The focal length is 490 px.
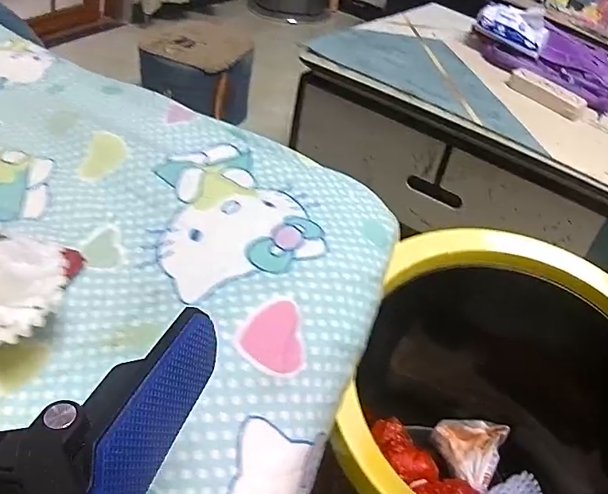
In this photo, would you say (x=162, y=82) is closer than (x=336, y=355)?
No

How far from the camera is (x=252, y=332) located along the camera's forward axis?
0.20 meters

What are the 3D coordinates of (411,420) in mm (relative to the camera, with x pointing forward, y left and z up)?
(487, -106, -185)

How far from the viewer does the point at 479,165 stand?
0.75 m

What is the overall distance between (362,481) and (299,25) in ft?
7.45

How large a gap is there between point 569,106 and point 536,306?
1.934 ft

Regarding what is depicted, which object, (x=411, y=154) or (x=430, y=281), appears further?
(x=411, y=154)

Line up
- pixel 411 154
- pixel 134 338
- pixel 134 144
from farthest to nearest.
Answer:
pixel 411 154 > pixel 134 144 > pixel 134 338

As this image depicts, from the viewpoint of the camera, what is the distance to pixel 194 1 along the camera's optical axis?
2.10m

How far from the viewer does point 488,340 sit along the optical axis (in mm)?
420

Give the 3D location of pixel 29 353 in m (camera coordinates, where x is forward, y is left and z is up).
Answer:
(0.181, 0.117, -0.047)

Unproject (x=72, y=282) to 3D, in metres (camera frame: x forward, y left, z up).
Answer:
(0.215, 0.111, -0.020)

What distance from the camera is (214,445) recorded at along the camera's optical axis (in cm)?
16.9

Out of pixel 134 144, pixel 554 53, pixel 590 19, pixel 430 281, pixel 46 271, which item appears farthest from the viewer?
pixel 590 19

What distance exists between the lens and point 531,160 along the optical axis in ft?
2.24

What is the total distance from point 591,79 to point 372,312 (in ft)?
3.07

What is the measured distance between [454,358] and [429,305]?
9.3cm

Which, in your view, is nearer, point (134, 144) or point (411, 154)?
point (134, 144)

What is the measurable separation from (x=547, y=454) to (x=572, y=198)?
438 mm

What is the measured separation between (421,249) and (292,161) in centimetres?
11.4

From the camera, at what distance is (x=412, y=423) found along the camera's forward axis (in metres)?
0.49

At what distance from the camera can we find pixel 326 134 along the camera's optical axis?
89.4 cm

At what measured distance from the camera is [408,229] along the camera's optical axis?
91.2cm
